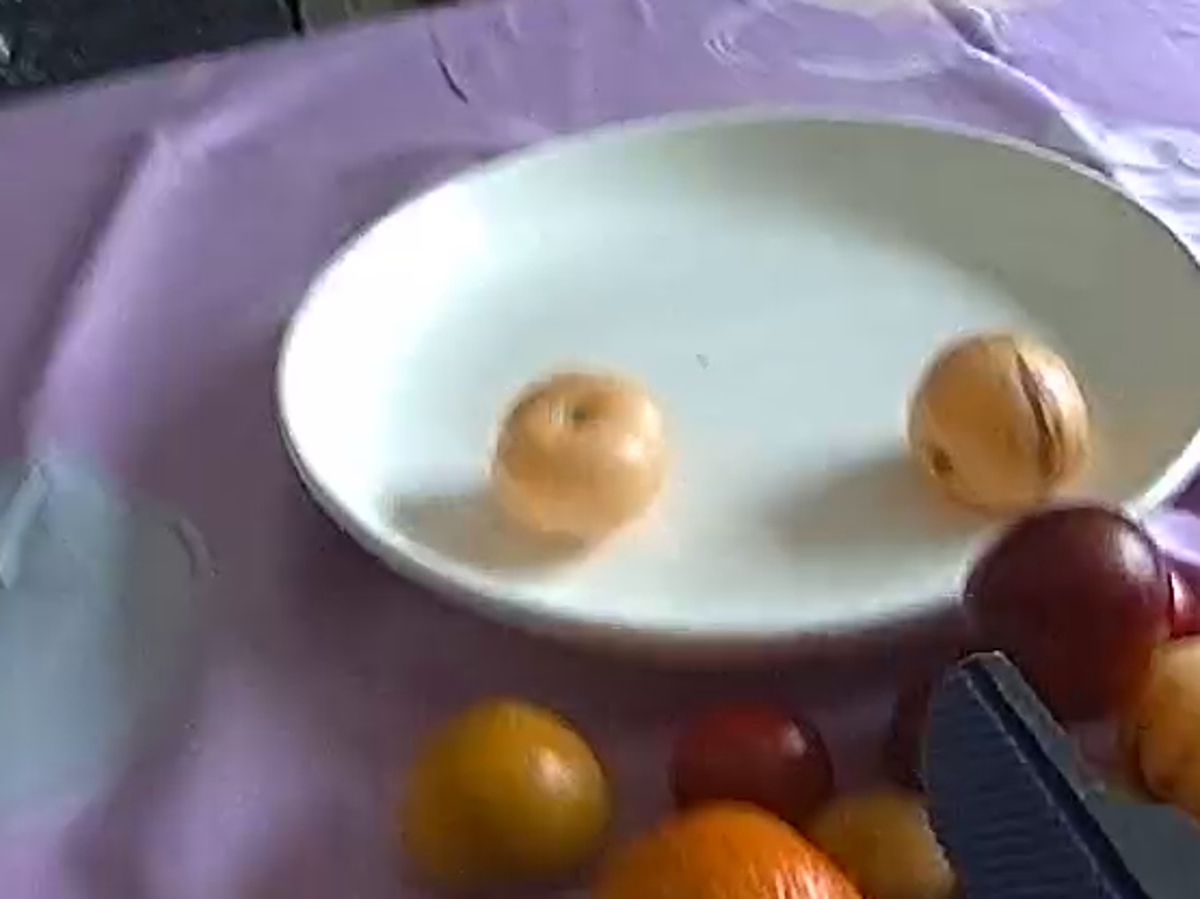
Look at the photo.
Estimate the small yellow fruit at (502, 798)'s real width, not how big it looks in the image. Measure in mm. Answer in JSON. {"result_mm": 38}
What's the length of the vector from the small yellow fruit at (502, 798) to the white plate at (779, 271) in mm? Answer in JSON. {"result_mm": 235}
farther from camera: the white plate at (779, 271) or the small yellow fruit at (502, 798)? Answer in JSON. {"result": "white plate"}
